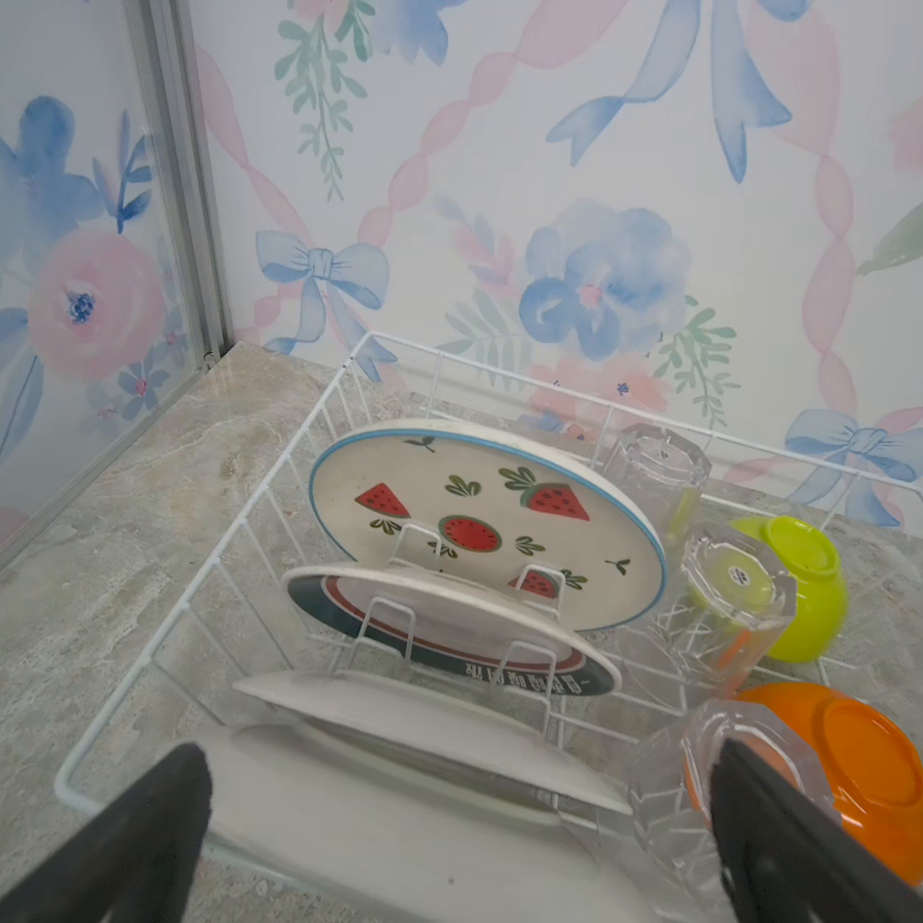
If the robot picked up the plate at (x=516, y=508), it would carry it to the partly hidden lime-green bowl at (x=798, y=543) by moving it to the right in the frame.
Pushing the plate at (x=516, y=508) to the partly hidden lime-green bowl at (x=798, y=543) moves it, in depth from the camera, farther
